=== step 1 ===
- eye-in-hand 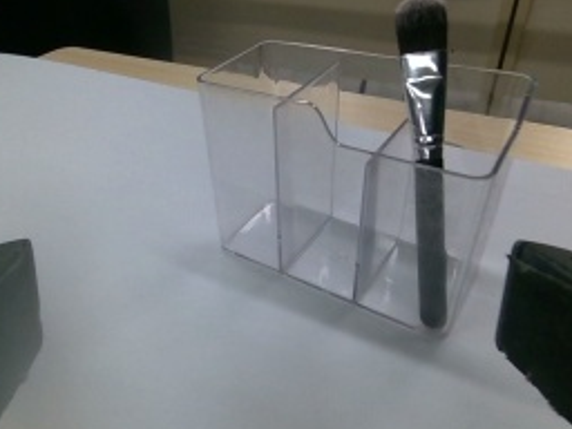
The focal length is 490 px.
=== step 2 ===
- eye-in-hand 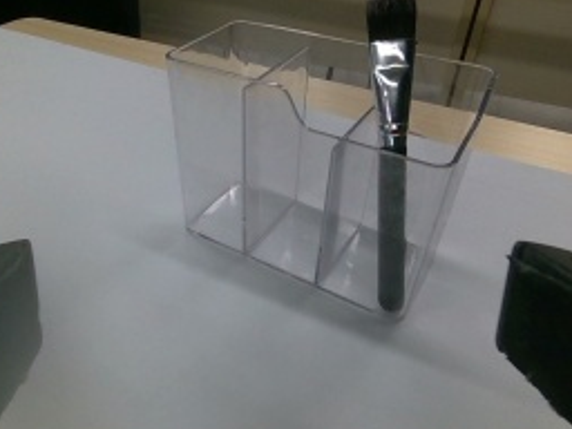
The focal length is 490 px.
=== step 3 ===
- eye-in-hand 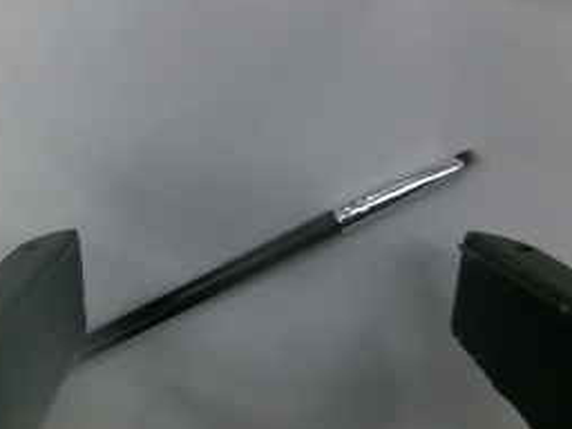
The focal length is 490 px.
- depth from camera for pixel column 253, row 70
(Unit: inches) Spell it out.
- five inches
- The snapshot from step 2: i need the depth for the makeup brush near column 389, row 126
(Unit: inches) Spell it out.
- nine inches
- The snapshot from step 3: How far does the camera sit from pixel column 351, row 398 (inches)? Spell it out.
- five inches
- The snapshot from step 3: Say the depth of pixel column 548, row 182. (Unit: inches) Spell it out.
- five inches
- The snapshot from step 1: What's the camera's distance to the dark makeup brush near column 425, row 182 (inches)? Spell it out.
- seven inches
